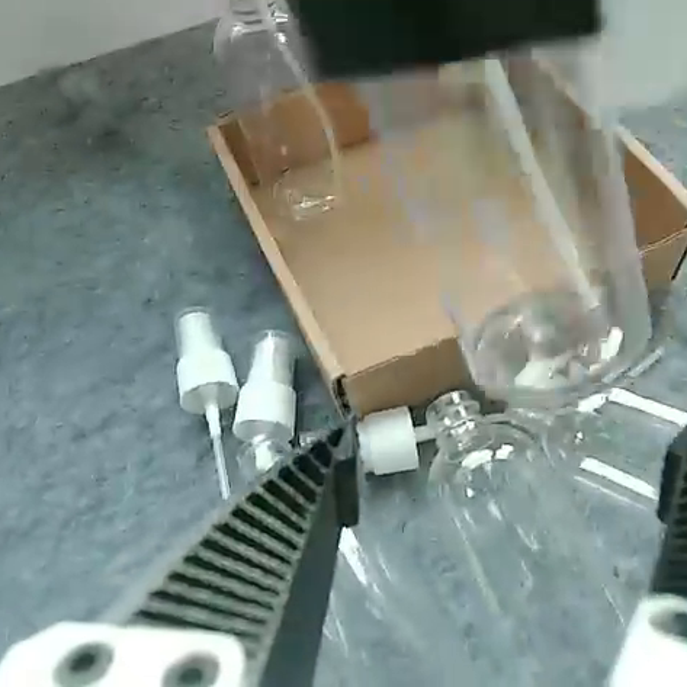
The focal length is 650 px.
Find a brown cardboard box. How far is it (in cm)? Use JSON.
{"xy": [344, 320], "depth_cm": 27.9}
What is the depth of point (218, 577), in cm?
8.9
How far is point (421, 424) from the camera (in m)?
0.251
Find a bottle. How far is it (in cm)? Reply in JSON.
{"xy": [257, 41], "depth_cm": 24.4}
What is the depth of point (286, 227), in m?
0.310
